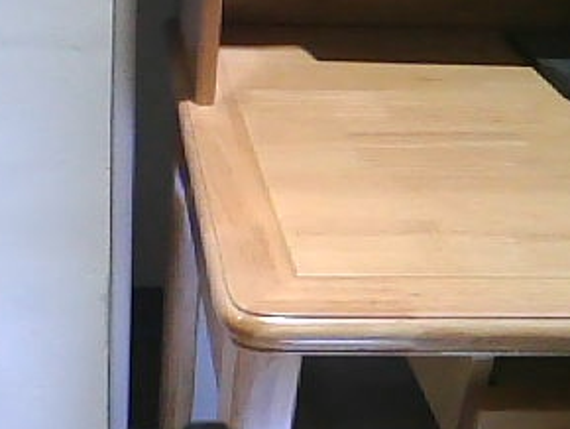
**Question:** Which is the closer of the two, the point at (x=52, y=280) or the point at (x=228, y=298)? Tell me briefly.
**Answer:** The point at (x=228, y=298), I think.

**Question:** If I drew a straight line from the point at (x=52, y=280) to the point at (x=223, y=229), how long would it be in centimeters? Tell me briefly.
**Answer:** Somewhere around 27.1cm.

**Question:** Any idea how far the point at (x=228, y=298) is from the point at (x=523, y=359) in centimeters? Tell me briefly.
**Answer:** Close to 18.4cm.

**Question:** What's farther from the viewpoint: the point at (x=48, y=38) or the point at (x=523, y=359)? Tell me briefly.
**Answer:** It would be the point at (x=48, y=38).

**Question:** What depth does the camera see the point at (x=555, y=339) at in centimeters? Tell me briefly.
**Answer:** It's about 53.5cm away.

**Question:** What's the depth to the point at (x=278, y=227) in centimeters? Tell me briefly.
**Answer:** 59.5cm.

